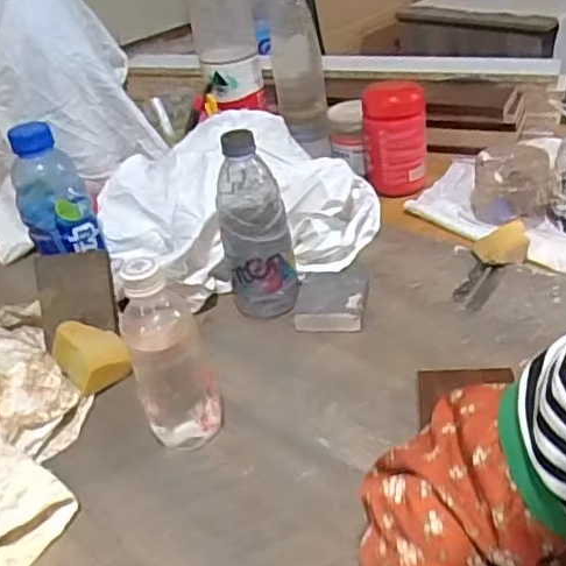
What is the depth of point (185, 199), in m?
0.747
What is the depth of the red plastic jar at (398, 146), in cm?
93.7
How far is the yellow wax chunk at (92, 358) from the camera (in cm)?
62.6
